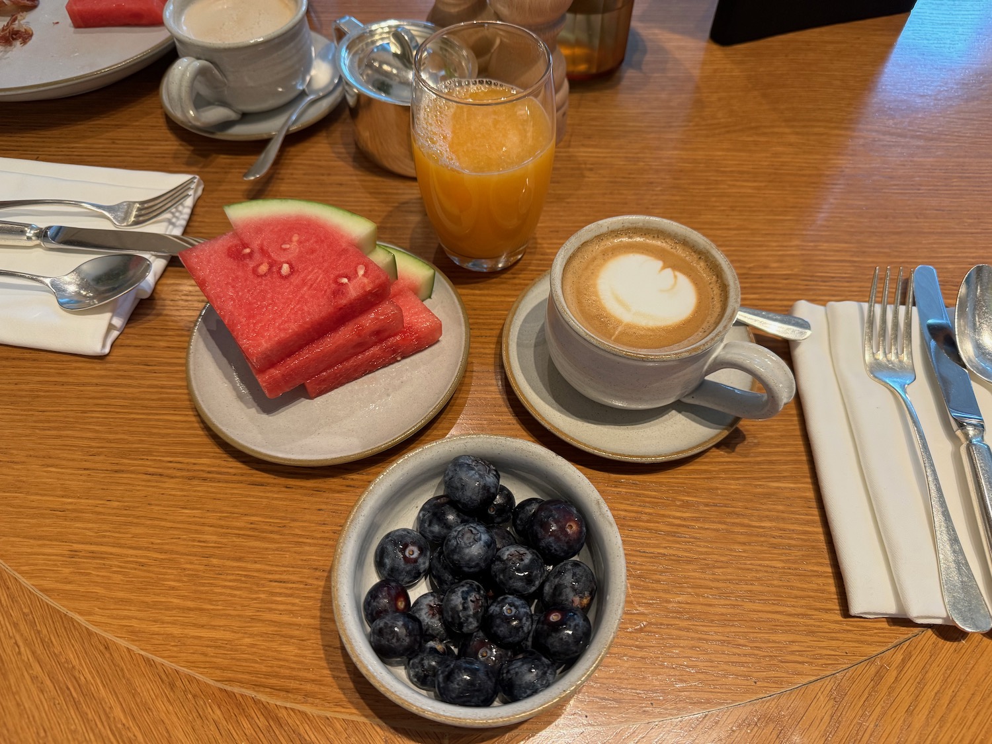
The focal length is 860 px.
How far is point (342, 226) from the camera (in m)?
0.449
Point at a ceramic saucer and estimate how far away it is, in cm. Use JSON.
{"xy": [333, 411], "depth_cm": 42.2}
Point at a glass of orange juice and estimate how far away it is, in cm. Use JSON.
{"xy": [484, 138], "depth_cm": 44.0}
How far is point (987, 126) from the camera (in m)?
0.566
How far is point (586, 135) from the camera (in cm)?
56.5
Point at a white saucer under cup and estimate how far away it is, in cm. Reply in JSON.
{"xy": [600, 418], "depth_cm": 41.8}
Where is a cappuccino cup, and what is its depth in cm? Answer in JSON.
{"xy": [654, 321], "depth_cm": 40.3}
